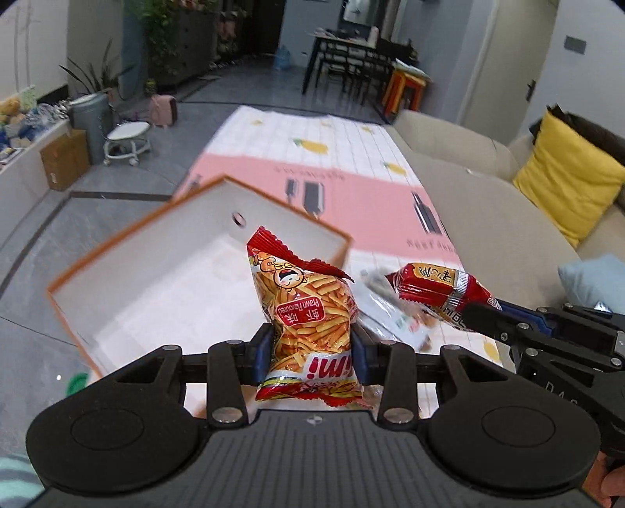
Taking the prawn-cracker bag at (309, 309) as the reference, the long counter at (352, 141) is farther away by 0.8 m.
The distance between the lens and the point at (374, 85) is 3.4 m.
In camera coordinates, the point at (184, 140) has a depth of 1.6 m.
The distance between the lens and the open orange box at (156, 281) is 0.4 m.
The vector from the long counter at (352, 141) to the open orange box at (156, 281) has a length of 0.7 m.
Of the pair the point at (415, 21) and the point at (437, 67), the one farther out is the point at (415, 21).
